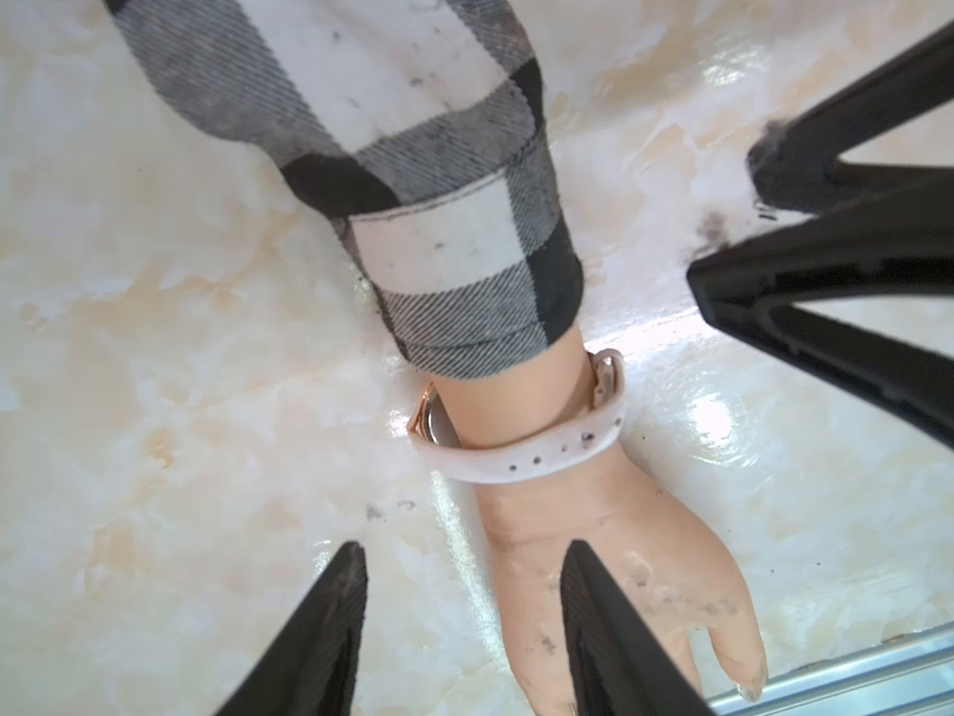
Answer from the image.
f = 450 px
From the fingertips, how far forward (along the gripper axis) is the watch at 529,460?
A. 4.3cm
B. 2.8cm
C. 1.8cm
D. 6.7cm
B. 2.8cm
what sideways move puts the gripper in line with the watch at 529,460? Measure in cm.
right: 1.6cm
